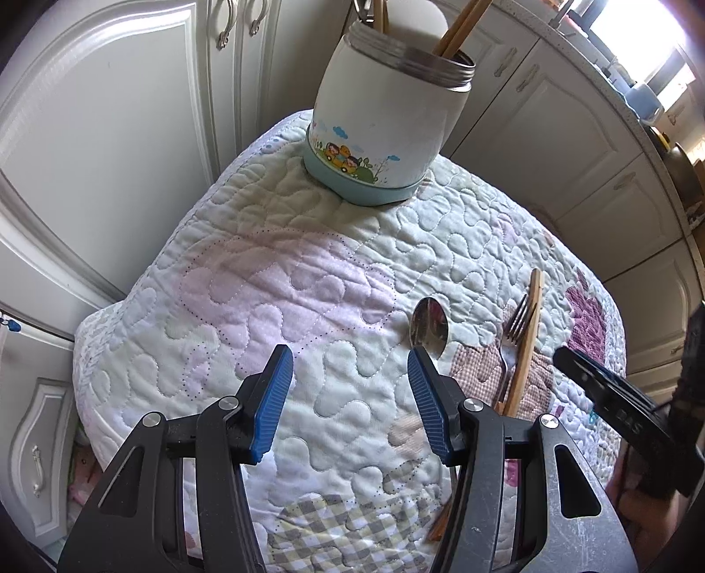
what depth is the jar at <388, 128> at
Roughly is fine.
Roughly 140 mm from the viewpoint.

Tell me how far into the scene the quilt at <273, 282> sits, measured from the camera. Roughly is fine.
I'd estimate 163 mm.

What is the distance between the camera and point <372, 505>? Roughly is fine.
Its depth is about 128 mm.

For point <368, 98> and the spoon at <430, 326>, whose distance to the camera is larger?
The spoon at <430, 326> is the more distant one.

